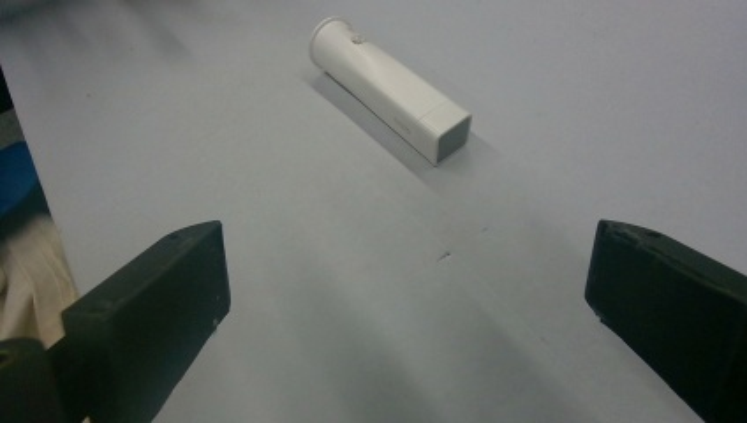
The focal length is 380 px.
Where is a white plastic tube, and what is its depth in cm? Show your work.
Location: (418, 111)
Opposite edges: (370, 109), (405, 67)
Span in the image = √((405 − 370)² + (109 − 67)²) = 55 px
Actual span ≈ 2.3 cm
Depth = focal length × actual span / span in the image = 380 × 2.3 / 55 = 15.9 cm
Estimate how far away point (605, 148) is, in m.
0.16
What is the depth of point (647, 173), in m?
0.15
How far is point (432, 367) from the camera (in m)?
0.12
